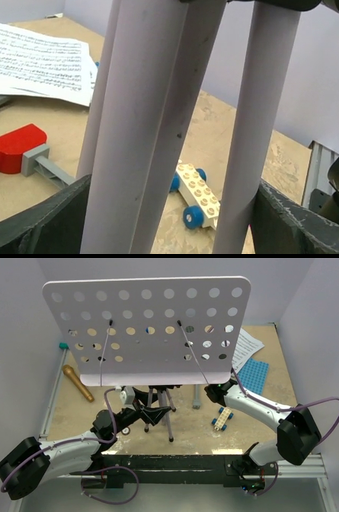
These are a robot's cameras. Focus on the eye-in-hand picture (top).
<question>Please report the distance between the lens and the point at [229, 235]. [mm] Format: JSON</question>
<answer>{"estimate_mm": 122}</answer>
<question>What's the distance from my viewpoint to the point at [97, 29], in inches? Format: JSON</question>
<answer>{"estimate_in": 34.5}</answer>
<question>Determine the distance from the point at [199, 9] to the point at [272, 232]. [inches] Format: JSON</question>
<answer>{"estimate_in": 2.9}</answer>
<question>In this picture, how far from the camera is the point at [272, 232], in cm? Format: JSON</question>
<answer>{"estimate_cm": 10.5}</answer>
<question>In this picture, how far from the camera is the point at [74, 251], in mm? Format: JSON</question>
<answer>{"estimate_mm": 119}</answer>
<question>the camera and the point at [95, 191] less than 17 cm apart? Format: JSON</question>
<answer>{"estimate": true}</answer>
